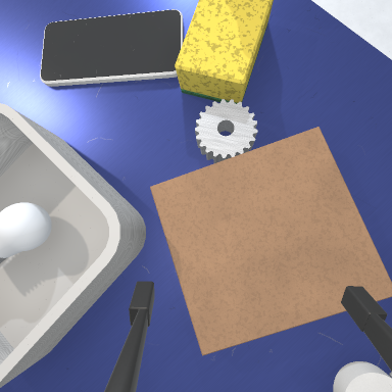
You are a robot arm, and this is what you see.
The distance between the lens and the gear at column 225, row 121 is 21.4 centimeters.
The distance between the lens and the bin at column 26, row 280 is 22.4 centimeters.
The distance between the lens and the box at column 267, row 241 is 18.8 centimeters.
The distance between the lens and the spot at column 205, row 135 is 21.0 centimeters.
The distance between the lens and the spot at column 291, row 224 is 18.8 centimeters.
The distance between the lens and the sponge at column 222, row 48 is 20.2 centimeters.
